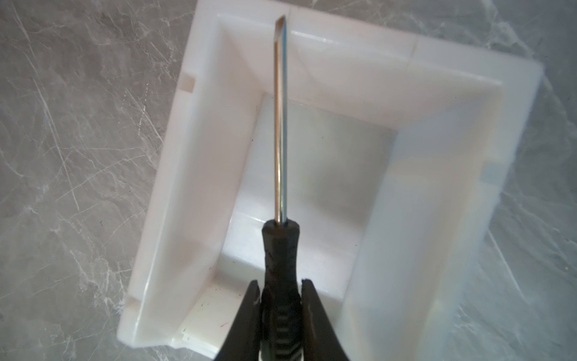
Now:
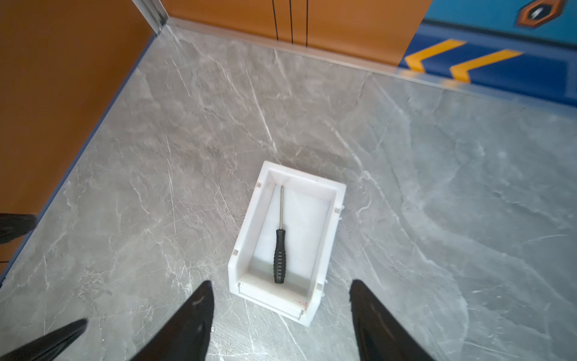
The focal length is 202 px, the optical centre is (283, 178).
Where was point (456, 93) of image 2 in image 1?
out of view
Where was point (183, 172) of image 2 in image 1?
[65, 84]
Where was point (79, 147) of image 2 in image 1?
out of view
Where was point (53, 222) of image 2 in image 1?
out of view
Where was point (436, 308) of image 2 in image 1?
out of view
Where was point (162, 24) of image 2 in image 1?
out of view
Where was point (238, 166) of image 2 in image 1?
[176, 52]
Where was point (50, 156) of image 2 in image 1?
out of view
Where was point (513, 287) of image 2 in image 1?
out of view
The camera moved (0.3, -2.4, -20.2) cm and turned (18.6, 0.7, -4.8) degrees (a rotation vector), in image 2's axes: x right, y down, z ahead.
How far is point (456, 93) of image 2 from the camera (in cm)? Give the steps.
In image 1: out of view, so can't triangulate
Depth by eye ≈ 38.0 cm
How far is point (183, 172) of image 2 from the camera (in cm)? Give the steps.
In image 1: (65, 84)
Lens distortion: small, but non-square pixels can throw off triangulation
Depth by eye ≈ 40.1 cm
